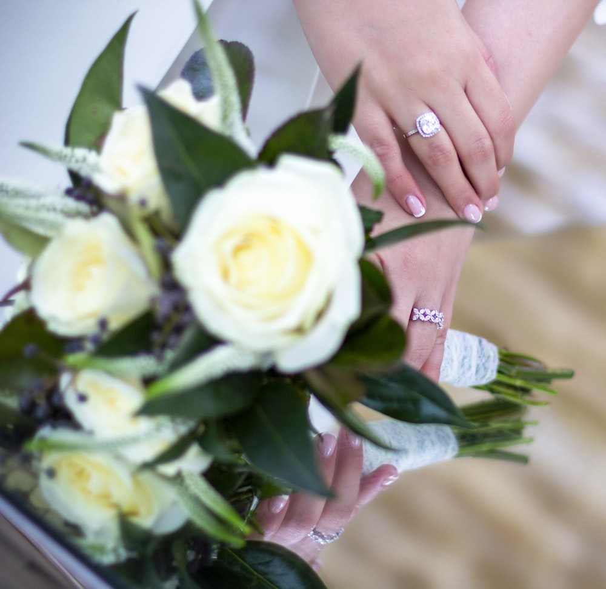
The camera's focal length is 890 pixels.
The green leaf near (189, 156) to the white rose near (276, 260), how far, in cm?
6.5 centimeters

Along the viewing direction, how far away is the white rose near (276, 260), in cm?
37.8 centimeters

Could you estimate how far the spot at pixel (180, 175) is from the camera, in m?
0.400 meters

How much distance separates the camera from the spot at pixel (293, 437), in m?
0.415 meters

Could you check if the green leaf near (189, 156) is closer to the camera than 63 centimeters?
Yes

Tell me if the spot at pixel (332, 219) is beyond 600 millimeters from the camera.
No

